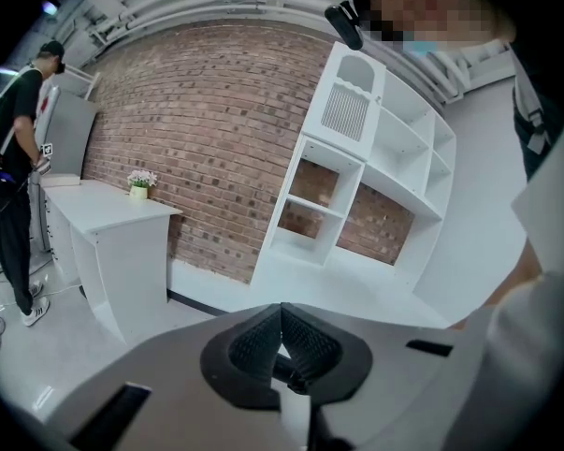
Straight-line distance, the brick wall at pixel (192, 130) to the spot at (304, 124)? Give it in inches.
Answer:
28.7
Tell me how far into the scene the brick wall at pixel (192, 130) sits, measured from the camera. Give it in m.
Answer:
0.706
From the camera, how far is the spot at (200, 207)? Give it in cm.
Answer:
80.6
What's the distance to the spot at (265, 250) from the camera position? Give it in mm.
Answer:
561
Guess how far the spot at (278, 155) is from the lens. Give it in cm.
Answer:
77.8
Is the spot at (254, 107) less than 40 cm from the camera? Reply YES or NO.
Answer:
NO
